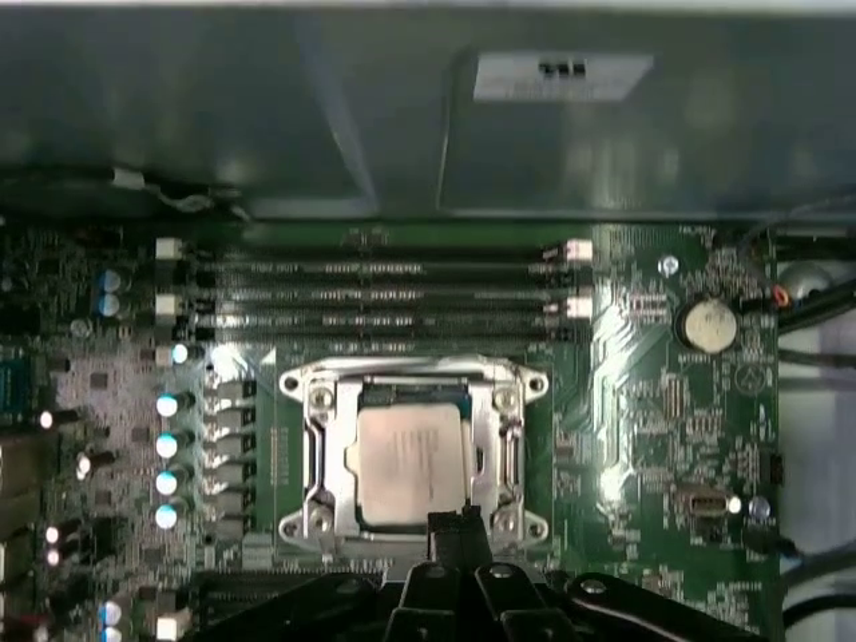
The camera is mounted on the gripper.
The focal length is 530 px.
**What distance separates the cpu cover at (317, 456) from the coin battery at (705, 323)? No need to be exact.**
Estimated: 155 mm.

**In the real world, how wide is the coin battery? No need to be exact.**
Roughly 23 mm.

